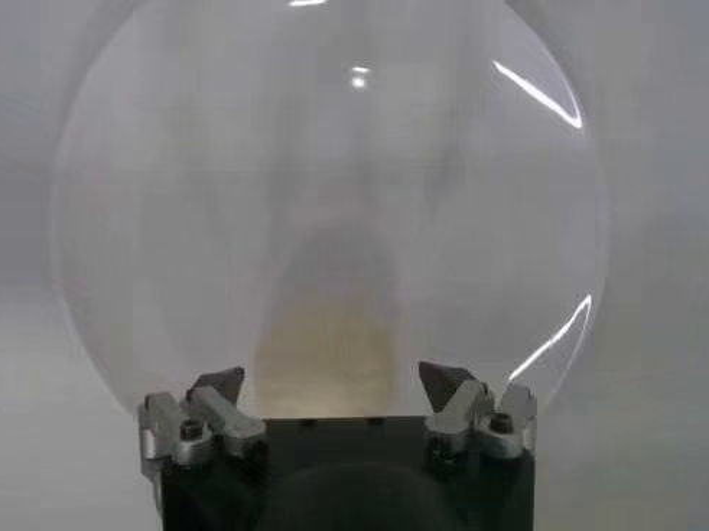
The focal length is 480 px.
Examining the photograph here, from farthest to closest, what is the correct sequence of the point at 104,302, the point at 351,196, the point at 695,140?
the point at 695,140, the point at 351,196, the point at 104,302

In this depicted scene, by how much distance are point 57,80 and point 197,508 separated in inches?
10.20

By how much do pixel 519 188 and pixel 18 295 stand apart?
0.304 meters

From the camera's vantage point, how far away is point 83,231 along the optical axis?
24.6 cm

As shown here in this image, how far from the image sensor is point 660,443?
0.323 meters

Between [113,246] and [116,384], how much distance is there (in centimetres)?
7.7

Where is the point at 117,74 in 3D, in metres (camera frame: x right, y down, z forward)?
(-0.127, -0.103, 0.247)

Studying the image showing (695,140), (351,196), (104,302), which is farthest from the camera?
(695,140)

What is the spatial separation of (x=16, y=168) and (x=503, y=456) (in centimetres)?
28.8

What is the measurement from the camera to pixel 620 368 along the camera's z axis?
1.049 feet

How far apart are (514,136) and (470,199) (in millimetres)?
48

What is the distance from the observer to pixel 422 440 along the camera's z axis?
15.7 cm

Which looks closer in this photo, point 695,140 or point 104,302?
point 104,302

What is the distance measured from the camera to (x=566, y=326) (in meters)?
0.302

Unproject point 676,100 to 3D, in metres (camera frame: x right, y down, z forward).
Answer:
(0.217, -0.112, 0.338)

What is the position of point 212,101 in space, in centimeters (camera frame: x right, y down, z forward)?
(-8.2, -9.5, 27.1)

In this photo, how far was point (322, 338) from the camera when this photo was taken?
279 millimetres

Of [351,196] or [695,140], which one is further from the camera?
[695,140]

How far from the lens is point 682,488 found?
1.068 ft

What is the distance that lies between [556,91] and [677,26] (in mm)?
121

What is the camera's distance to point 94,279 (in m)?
0.250

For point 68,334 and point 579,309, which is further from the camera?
point 579,309

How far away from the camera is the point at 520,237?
0.994 feet
